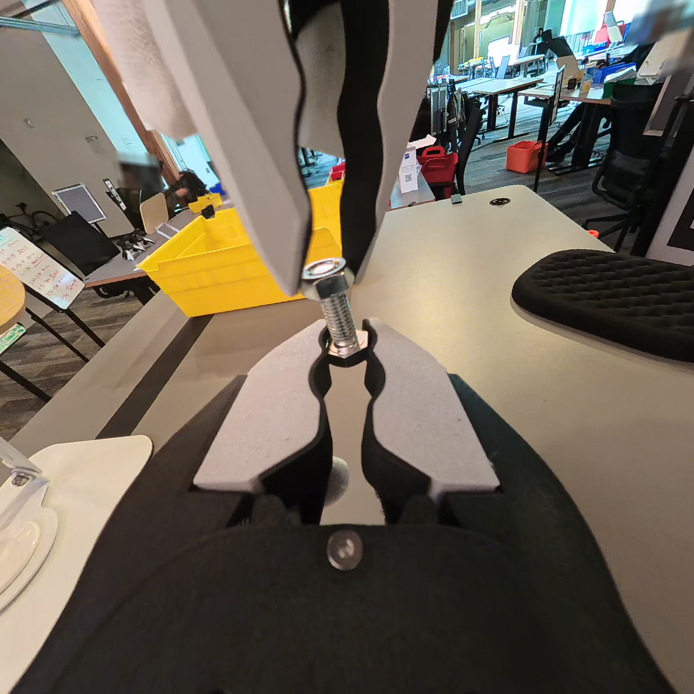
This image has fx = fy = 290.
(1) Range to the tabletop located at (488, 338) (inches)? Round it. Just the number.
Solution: 12
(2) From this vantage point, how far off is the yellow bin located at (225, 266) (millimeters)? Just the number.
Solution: 405
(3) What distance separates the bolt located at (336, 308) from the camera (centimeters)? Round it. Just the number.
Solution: 10
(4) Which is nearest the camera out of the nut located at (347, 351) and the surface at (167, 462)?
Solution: surface at (167, 462)
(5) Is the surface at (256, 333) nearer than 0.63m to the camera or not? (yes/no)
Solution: yes
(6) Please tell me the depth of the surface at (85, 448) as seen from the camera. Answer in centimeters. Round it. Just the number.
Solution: 31
